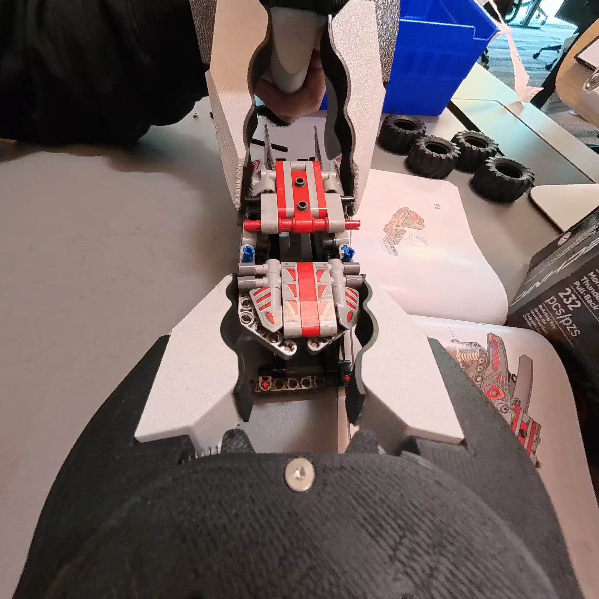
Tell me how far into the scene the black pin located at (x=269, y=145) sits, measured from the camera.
~17.2cm

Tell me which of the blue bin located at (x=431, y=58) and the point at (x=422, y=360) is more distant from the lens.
the blue bin located at (x=431, y=58)

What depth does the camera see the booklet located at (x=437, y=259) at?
~22.8cm

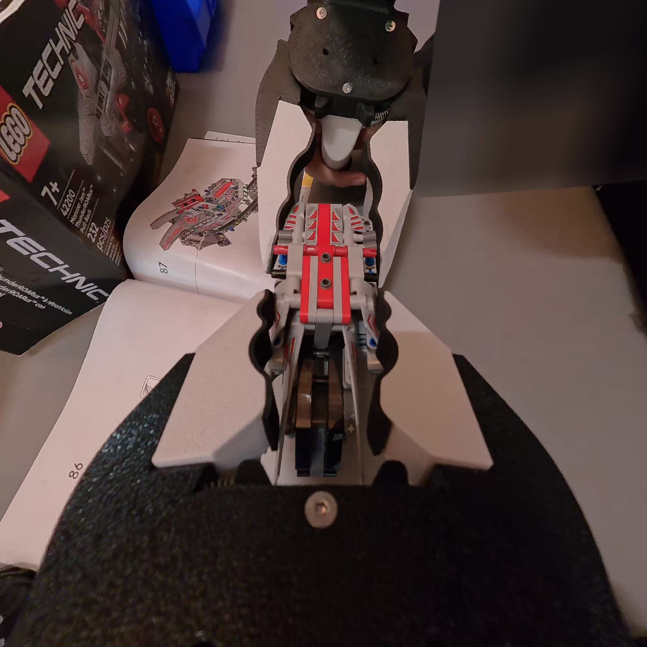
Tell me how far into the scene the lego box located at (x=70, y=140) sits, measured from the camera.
~16.1cm

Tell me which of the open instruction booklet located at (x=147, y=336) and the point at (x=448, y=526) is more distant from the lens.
the open instruction booklet located at (x=147, y=336)

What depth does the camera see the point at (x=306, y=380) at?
~13.4cm

